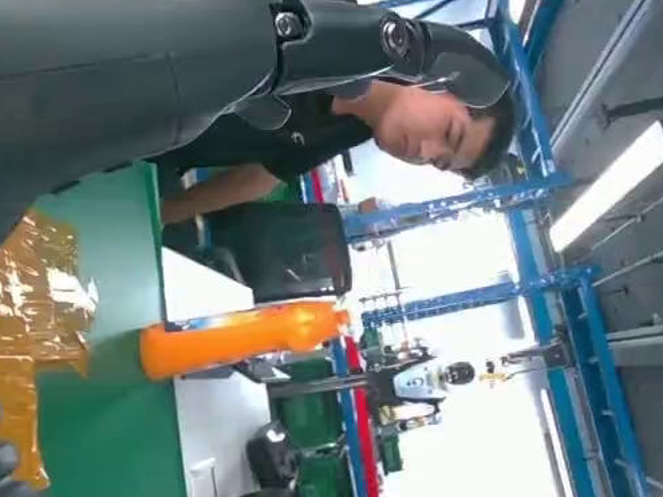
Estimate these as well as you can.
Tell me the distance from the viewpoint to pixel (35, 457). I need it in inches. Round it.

21

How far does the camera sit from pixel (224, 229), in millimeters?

1797

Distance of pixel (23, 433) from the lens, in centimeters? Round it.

52

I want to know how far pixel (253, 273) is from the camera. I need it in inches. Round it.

71

